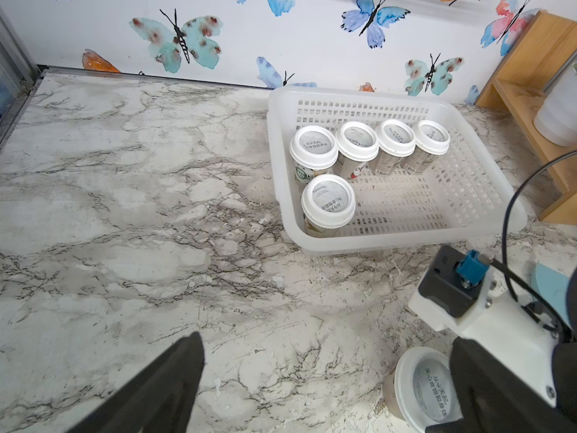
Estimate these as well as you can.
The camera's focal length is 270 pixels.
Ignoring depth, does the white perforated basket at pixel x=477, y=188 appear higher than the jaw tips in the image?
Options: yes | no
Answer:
yes
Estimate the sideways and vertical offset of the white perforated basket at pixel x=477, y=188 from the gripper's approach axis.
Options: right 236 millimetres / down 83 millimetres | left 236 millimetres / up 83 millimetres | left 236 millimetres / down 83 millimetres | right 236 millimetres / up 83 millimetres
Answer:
right 236 millimetres / down 83 millimetres
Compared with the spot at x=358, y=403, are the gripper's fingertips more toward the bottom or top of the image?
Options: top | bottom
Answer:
top
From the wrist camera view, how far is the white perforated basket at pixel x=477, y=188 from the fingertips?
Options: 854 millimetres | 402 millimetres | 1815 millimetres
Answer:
402 millimetres
